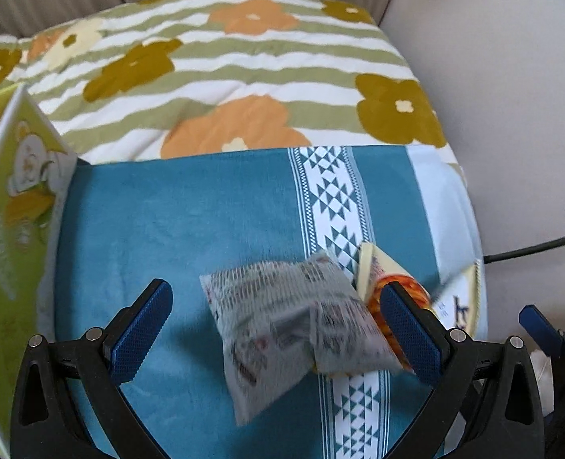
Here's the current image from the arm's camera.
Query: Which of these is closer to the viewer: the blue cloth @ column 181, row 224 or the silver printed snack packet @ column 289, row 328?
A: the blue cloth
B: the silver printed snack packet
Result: B: the silver printed snack packet
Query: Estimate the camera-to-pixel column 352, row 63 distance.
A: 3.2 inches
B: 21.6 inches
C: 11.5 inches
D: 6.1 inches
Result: B: 21.6 inches
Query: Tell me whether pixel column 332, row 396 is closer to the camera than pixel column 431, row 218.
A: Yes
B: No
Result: A: Yes
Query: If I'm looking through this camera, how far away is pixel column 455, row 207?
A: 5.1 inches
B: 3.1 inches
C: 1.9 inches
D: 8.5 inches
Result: D: 8.5 inches
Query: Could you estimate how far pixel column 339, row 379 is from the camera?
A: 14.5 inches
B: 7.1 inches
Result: B: 7.1 inches
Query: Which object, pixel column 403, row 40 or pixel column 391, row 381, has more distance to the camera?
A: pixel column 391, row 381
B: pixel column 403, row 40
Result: B: pixel column 403, row 40
